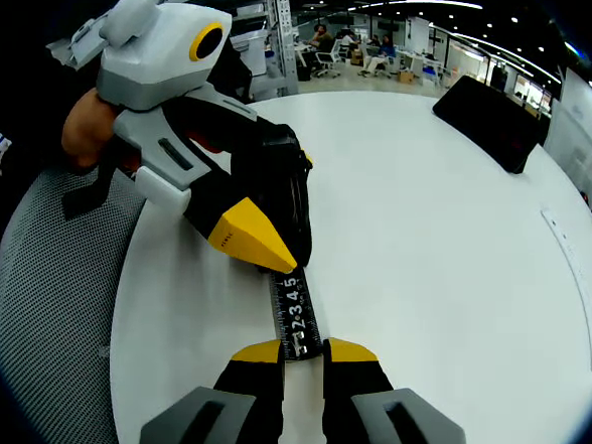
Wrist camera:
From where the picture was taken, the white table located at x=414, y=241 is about 16 centimeters away.
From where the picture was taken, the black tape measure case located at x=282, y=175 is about 13 centimeters away.
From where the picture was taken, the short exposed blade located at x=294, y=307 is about 12 centimeters away.
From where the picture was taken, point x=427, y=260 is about 15 centimeters away.
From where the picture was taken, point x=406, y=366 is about 10 centimeters away.
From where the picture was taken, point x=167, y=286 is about 16 centimeters away.
